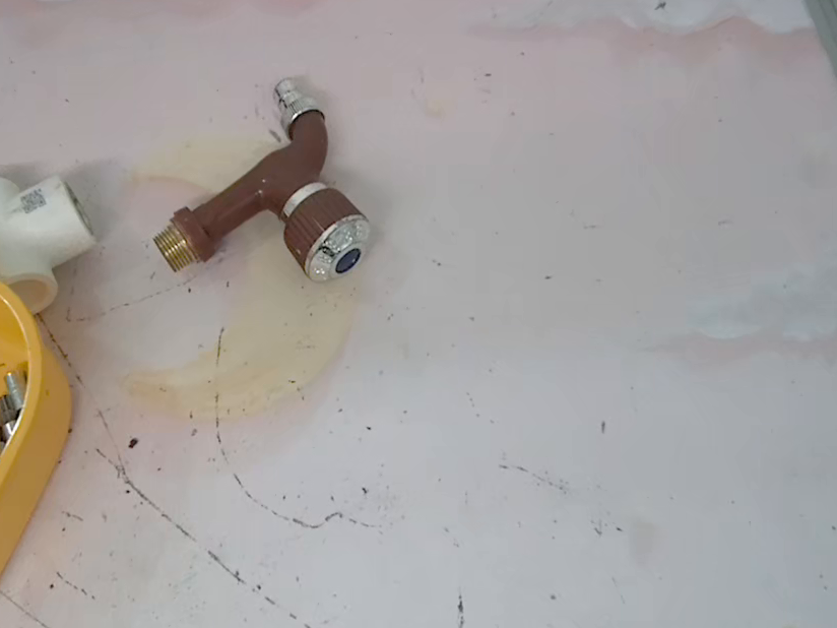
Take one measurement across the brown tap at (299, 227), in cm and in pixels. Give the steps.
True size ≈ 7.3 cm
Edge pixels: (237, 178), (350, 268)
Size in pixels = √((350 - 237)² + (268 - 178)²) = 144 px
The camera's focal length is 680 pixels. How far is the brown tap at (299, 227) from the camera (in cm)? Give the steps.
Distance = focal length × true size / size in pixels = 680 × 7.3 / 144 = 34.5 cm
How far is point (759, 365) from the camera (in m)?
0.326
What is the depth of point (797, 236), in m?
0.346
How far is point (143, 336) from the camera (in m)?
0.345
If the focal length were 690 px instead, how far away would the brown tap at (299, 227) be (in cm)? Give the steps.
Distance = focal length × true size / size in pixels = 690 × 7.3 / 144 = 35.0 cm
